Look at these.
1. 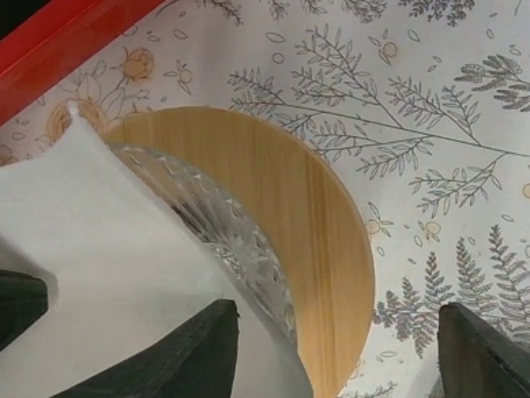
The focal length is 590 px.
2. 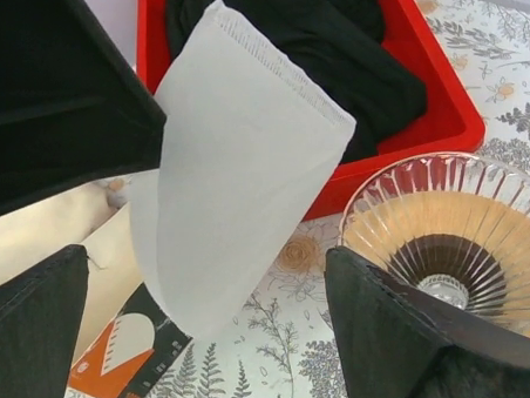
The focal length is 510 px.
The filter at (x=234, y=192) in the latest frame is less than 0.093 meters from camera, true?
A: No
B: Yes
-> A
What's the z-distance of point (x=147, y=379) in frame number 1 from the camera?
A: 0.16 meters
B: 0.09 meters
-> B
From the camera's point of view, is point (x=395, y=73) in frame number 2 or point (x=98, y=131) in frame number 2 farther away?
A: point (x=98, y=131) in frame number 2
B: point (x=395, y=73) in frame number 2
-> B
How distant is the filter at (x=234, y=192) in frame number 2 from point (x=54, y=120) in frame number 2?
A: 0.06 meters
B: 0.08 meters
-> A
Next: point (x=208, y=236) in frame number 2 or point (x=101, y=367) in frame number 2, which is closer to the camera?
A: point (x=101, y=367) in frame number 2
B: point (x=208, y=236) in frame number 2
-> B
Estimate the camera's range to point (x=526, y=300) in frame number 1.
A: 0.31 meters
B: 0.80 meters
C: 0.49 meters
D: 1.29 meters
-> A
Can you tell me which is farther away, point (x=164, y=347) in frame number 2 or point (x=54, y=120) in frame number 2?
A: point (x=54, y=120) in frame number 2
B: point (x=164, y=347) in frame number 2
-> B
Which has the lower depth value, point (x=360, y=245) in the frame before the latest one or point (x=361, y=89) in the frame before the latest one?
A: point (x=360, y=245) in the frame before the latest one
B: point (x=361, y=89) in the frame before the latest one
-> A
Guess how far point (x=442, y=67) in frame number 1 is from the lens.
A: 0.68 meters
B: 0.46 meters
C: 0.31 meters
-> C
